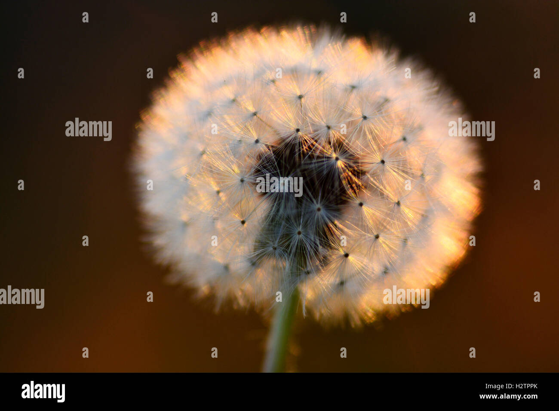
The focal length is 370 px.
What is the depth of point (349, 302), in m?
0.048
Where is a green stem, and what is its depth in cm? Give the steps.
Pixel: (280, 334)
Edges: (270, 372), (296, 286)
Size in the image = √((296 − 270)² + (372 − 286)²) = 90 px
True size ≈ 1.2 cm
Distance from the camera = focal length × true size / size in the image = 370 × 1.2 / 90 = 4.9 cm
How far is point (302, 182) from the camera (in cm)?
4.1
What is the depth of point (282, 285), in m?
0.045
